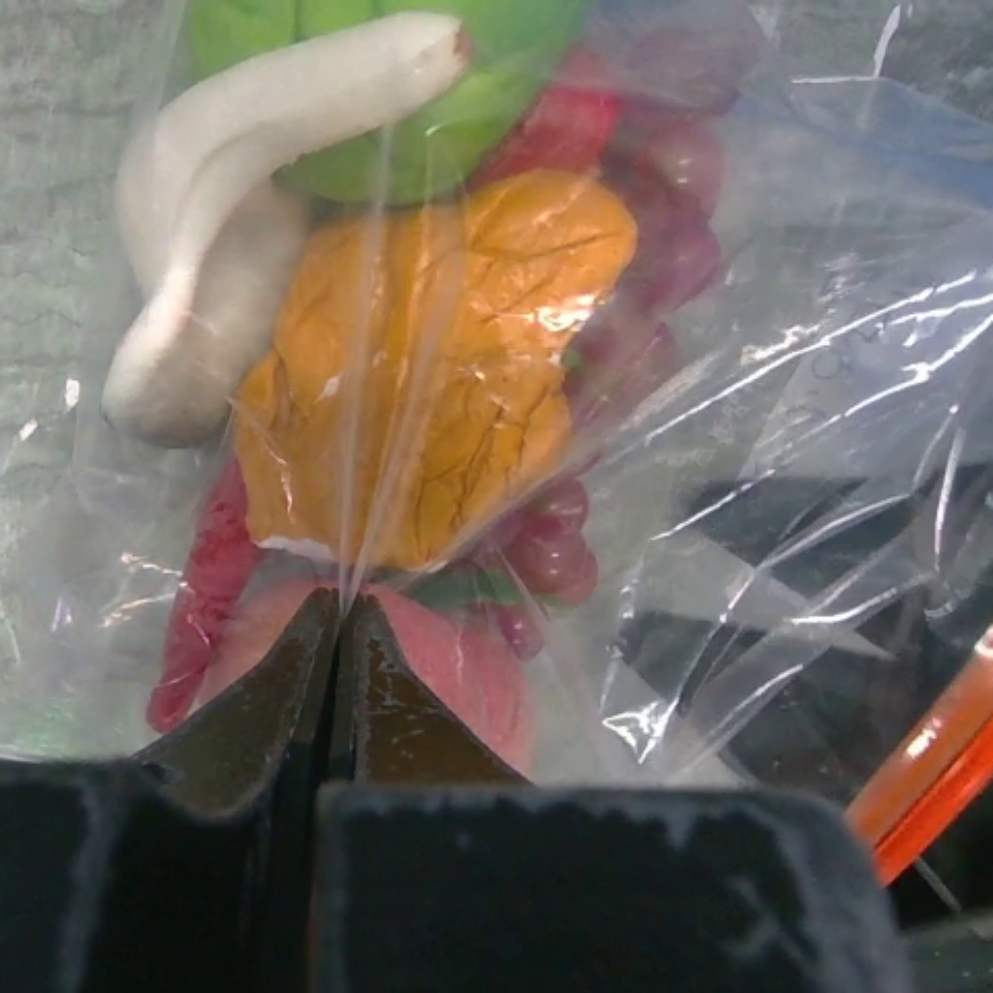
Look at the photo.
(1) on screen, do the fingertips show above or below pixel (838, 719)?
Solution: The fingertips appear above pixel (838, 719) in the picture.
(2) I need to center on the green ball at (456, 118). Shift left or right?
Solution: I'm going with right.
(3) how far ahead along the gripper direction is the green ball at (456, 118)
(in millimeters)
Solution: It's 64 millimeters.
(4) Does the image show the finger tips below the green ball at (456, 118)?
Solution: Yes.
